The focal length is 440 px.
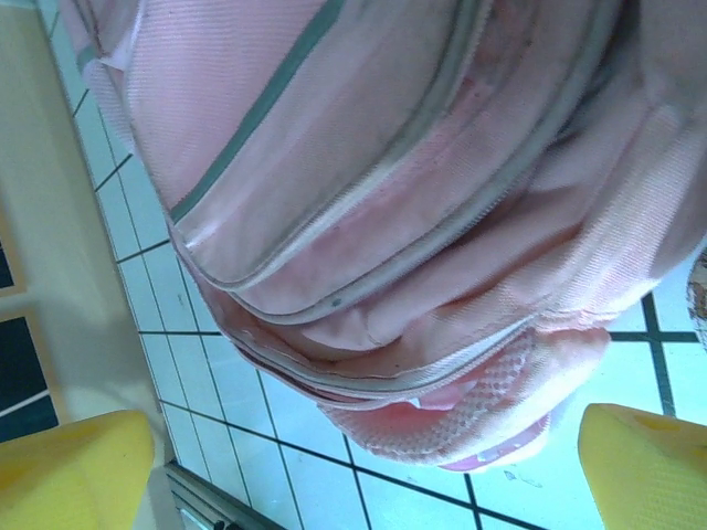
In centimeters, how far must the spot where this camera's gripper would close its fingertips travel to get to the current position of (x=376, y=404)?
7.3

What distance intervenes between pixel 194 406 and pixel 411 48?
1.655 feet

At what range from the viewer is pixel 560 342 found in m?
0.126

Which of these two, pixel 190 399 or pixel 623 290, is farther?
pixel 190 399

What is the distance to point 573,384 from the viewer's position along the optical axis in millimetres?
137

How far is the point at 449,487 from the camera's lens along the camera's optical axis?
0.814 feet

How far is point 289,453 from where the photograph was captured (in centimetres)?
37.4

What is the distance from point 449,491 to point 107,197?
52.7cm

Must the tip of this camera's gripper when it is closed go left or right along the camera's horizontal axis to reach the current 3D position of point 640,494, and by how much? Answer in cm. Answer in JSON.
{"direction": "right", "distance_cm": 4.7}

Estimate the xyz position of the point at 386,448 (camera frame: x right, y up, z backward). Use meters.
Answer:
(0.014, -0.074, -0.179)

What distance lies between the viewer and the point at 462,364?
5.22 inches

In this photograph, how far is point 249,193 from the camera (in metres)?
0.190

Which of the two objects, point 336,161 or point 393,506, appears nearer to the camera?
point 336,161

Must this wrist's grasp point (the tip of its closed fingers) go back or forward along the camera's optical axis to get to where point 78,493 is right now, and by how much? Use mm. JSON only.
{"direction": "back", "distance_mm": 22}

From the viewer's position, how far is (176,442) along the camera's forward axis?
23.89 inches

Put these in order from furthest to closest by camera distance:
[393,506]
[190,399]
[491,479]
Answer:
1. [190,399]
2. [393,506]
3. [491,479]

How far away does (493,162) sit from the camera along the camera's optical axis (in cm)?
11.5

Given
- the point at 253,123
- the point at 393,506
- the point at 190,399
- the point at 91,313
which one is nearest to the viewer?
the point at 253,123

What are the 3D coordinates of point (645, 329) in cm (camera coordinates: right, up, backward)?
(10.6, -2.2, -15.7)

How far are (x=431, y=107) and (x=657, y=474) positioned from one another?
0.090 metres

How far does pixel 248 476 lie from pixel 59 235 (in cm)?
43.1

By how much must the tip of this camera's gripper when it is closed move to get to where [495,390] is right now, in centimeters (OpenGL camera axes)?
(4.2, -0.3, -4.3)

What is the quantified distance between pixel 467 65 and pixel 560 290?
63 millimetres

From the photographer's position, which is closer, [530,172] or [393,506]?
[530,172]

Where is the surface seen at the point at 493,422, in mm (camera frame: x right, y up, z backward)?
(45, -50, -141)

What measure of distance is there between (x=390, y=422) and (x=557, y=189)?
111 millimetres

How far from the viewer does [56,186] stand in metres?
0.608
